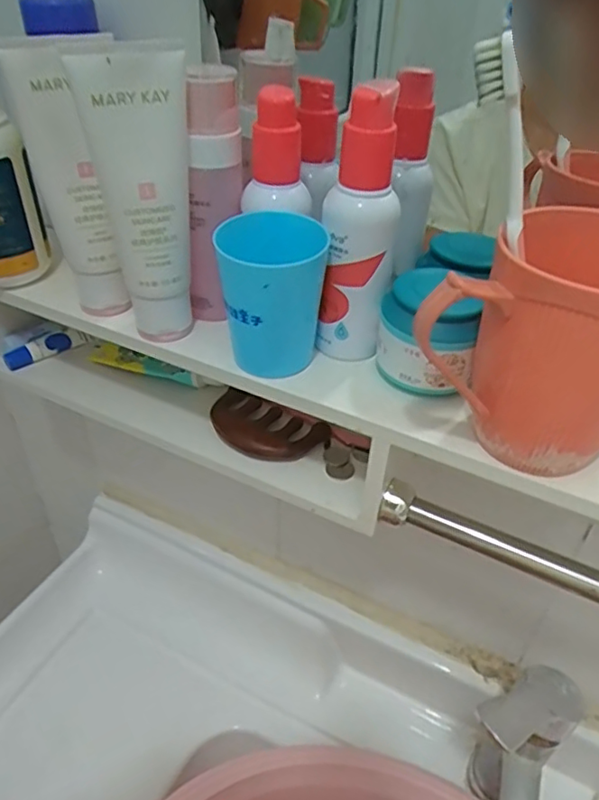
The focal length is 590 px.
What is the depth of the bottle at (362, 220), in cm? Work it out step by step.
Edge pixels: (364, 82), (355, 362)
True size ~ 16.4 cm
Size in the image = sqrt((364 - 355)**2 + (362 - 82)**2) = 280 px
Distance = focal length * true size / size in the image = 590 * 16.4 / 280 = 34.6 cm
